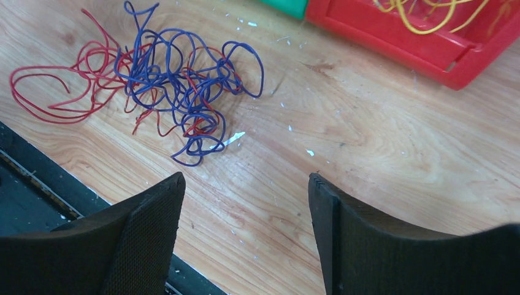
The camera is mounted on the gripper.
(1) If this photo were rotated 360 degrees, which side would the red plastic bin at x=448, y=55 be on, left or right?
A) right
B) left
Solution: A
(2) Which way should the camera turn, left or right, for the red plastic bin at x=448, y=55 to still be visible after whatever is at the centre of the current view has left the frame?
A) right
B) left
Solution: A
